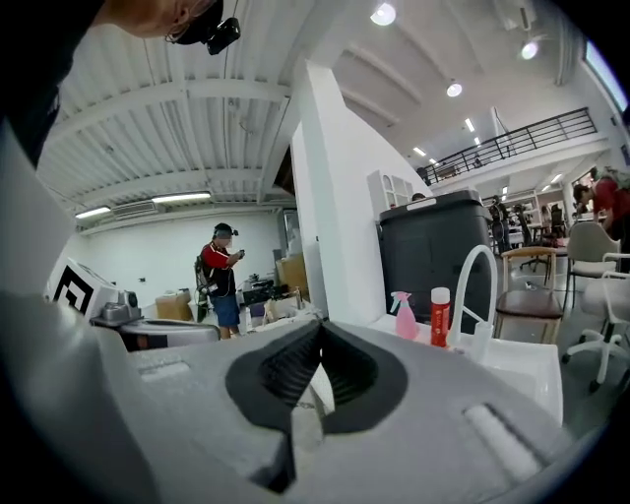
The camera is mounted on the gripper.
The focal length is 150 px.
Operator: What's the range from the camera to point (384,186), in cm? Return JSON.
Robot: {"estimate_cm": 193}
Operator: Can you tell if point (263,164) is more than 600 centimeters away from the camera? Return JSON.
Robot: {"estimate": false}
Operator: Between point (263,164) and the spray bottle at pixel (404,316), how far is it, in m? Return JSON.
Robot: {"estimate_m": 2.77}
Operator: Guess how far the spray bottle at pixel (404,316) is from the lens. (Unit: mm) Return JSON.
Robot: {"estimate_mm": 501}
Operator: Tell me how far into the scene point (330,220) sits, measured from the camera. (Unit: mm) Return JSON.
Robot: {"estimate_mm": 702}
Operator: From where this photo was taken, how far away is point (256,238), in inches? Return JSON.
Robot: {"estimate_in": 144}
